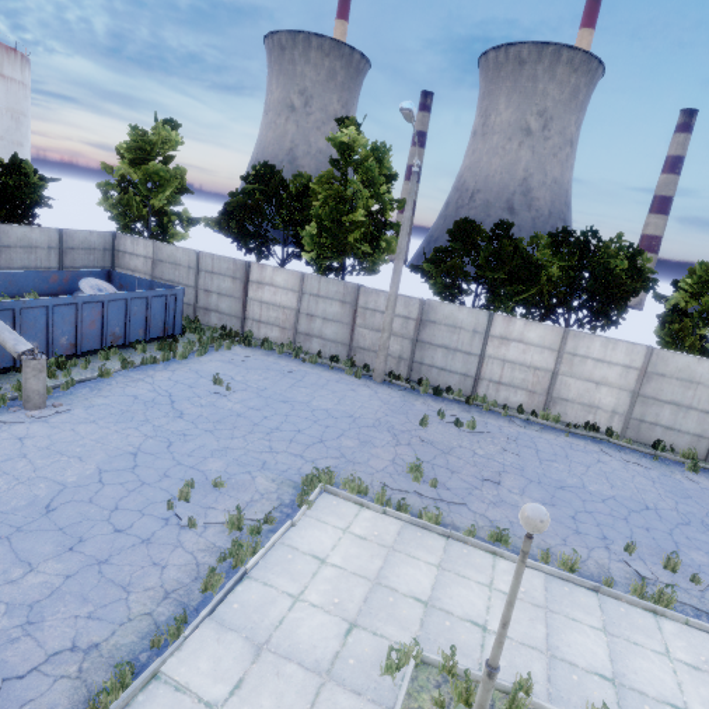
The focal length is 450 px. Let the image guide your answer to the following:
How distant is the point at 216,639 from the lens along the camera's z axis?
6.69 m

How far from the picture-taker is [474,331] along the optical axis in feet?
60.0

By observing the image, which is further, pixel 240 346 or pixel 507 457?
pixel 240 346

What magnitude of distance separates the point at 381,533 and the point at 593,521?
5647 millimetres

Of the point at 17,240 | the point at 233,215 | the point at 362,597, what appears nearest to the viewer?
the point at 362,597

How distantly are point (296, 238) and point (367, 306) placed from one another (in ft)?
31.5

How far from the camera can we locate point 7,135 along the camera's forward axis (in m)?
45.1

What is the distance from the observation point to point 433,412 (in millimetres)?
16602

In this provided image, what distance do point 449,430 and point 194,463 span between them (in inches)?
318

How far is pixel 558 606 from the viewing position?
27.1 ft

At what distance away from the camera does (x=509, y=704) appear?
617 cm

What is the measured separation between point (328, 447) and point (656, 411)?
41.0 ft

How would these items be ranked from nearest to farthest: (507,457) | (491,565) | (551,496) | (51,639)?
(51,639) → (491,565) → (551,496) → (507,457)

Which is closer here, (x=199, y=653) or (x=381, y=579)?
(x=199, y=653)

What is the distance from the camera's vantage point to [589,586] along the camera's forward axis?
876 centimetres

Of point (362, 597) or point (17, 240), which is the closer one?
point (362, 597)

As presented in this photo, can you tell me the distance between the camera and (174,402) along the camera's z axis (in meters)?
14.1

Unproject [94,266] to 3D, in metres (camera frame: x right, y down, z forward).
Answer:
(-13.45, -4.59, 23.91)

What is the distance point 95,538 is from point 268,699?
170 inches

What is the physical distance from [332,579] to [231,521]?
7.35 ft

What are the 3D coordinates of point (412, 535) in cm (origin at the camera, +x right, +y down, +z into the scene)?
(126, 383, 960)

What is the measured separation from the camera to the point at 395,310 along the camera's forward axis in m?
19.2

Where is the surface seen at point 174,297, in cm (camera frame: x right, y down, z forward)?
(-772, -248, 1973)
